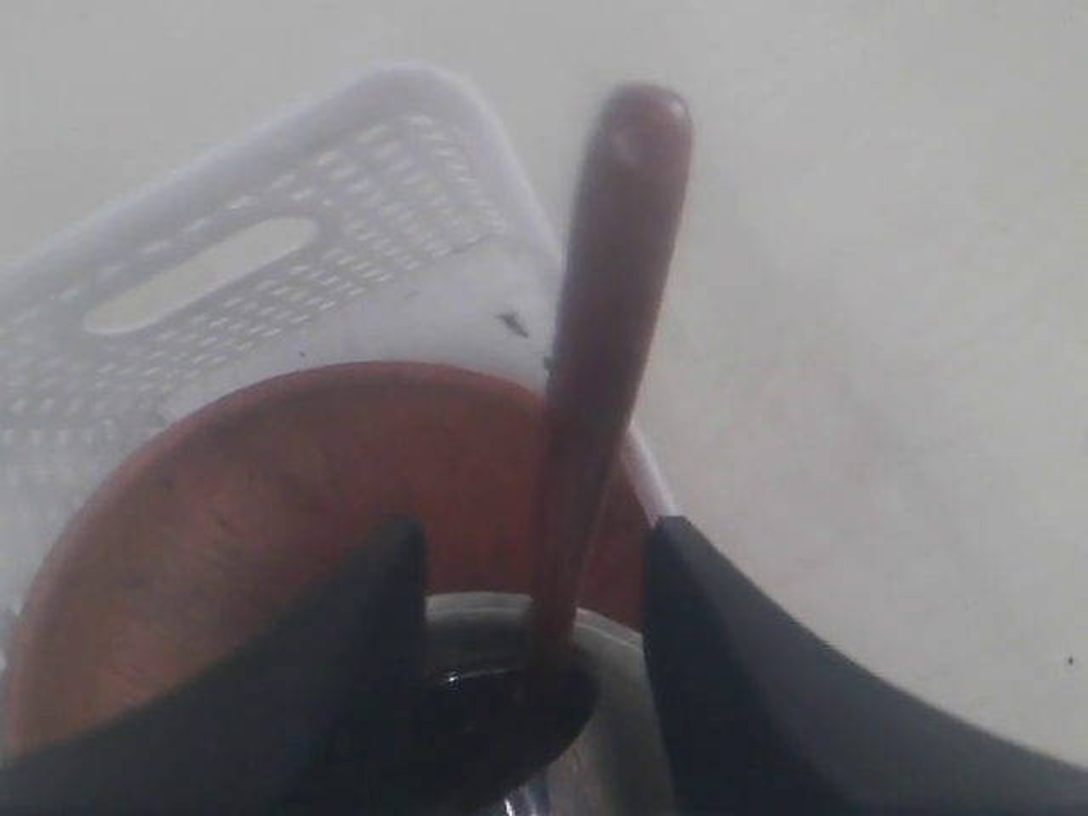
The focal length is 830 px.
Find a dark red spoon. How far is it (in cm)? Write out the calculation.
Position in the image: (595, 376)
Opposite edges: (554, 361), (642, 379)
Apparent span = √((642 - 554)² + (379 - 361)²) = 90 px
Physical span ≈ 2.4 cm
Distance = focal length × physical span / apparent span = 830 × 2.4 / 90 = 22.1 cm
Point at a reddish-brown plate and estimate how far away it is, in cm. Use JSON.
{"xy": [257, 493], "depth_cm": 18.5}
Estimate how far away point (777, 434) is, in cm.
21.2
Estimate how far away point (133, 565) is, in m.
0.182
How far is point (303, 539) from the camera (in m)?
0.189
